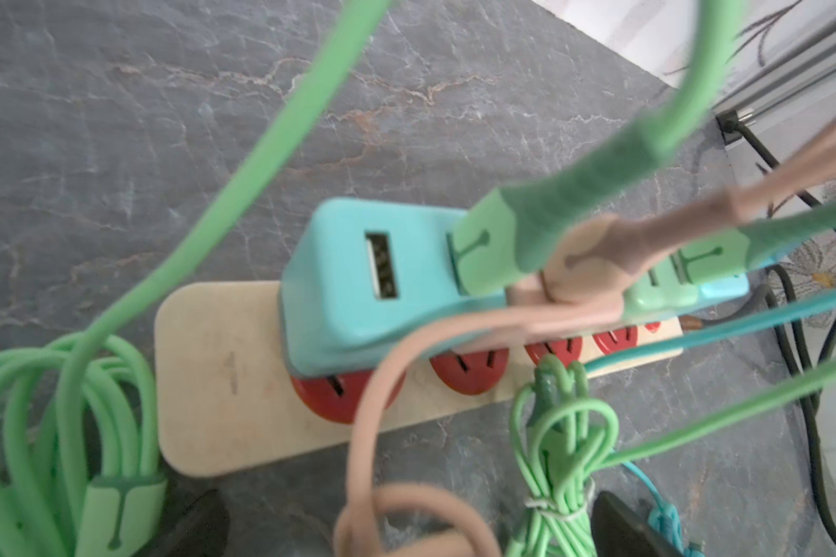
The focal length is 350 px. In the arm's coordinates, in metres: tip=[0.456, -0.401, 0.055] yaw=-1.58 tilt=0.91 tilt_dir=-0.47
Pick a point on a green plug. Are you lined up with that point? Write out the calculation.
Green plug: pixel (121, 511)
Spot straight below the gripper: (360, 493)
Offset right in the picture ≈ -0.065 m
Offset up in the picture ≈ 0.003 m
Picture right, in the arm's axes = (cos(yaw), sin(yaw)) = (cos(-1.58), sin(-1.58)) = (-0.009, -1.000)
Picture up, in the arm's axes = (-sin(yaw), cos(yaw)) = (1.000, -0.009)
Move = offset right × picture right + offset up × picture up = -0.065 × (-0.009, -1.000) + 0.003 × (1.000, -0.009) = (0.004, 0.065) m
Target = tip + move = (0.456, -0.401) + (0.004, 0.065) = (0.460, -0.336) m
Length of the move = √(0.004² + 0.065²) = 0.065 m
Lined up (within 0.02 m)? 0.065 ≥ 0.02, so no
